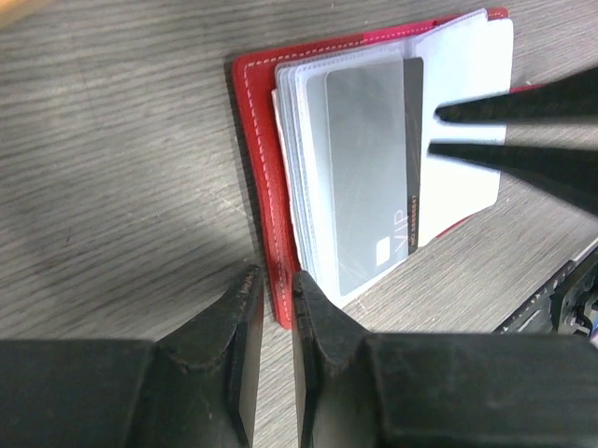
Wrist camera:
delta depth pixel (340, 304) vs pixel (127, 64), in cm?
5.8

How much farther from the camera is pixel (510, 57) than pixel (159, 235), in cm?
8.2

So how far away from us is pixel (206, 224) in this picture, in cm?
13.2

Distance from pixel (127, 64) to pixel (340, 304), in cm?
11.4

How far away does pixel (407, 24) sit from the point where this was shot, in cm?
16.5

How far back from the lens is pixel (387, 129), in cm?
15.6

In three-dimensional space, how far apart are pixel (206, 224) and pixel (407, 24), in cm?
11.5

